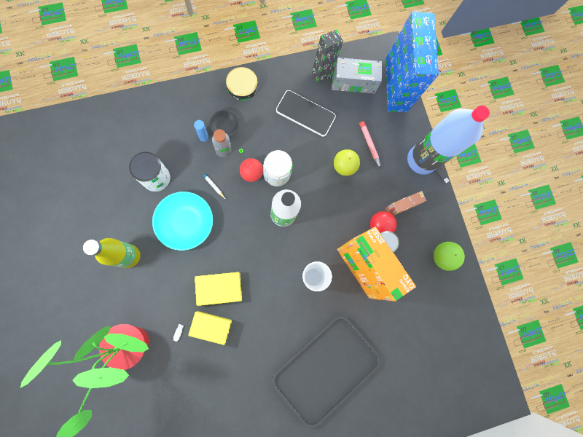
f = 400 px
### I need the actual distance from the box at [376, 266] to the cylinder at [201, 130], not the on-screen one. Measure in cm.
~54.6 centimetres

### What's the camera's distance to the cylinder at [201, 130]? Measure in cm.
~102.0 centimetres

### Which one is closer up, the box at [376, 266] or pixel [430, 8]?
The box at [376, 266]

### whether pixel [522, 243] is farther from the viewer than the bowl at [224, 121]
Yes

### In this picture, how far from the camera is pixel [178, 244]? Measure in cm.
~102.6 centimetres

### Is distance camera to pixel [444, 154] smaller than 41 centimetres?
No

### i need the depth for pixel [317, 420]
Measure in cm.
~99.5 centimetres

